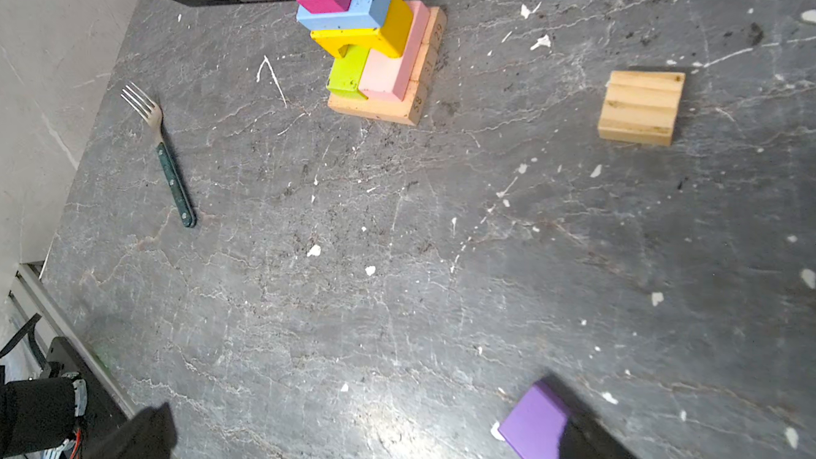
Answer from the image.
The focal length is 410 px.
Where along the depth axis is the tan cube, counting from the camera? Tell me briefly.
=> 194 millimeters, roughly.
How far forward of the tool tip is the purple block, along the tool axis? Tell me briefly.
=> About 60 millimeters, forward only.
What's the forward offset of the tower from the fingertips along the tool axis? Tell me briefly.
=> 205 millimeters or so.
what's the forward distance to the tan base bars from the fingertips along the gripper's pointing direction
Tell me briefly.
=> The tan base bars: 218 millimeters.
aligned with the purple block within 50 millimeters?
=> No.
